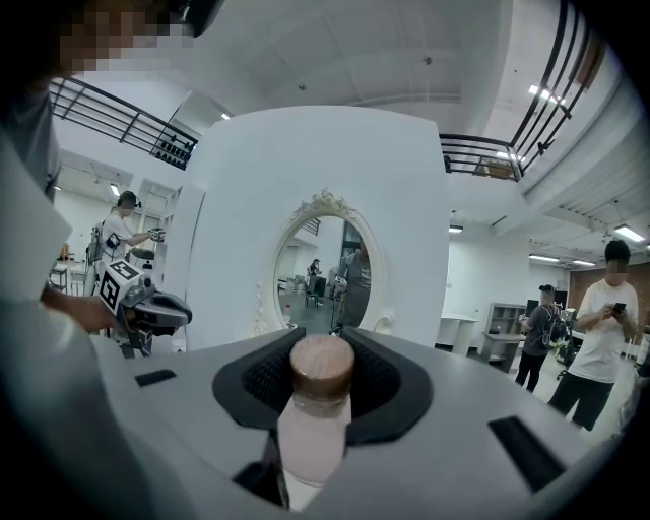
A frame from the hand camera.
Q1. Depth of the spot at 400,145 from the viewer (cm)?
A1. 52.7 cm.

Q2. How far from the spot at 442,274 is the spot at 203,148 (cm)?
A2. 323.0 cm.

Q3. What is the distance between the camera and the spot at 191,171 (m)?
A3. 1.797 m.

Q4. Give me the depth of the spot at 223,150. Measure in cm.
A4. 130.8 cm.

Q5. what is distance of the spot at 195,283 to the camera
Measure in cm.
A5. 111.9 cm.

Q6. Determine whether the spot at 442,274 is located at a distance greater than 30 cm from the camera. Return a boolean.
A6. True

